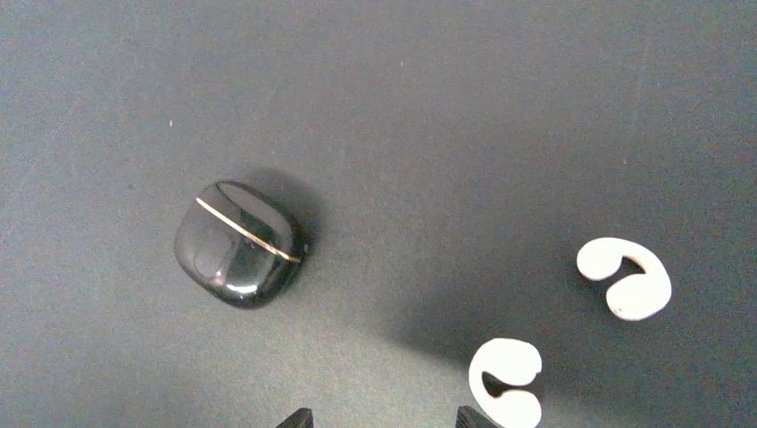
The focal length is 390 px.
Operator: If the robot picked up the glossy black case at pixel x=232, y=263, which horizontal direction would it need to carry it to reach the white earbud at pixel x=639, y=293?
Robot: Right.
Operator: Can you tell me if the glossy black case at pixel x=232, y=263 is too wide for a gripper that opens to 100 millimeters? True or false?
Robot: False.
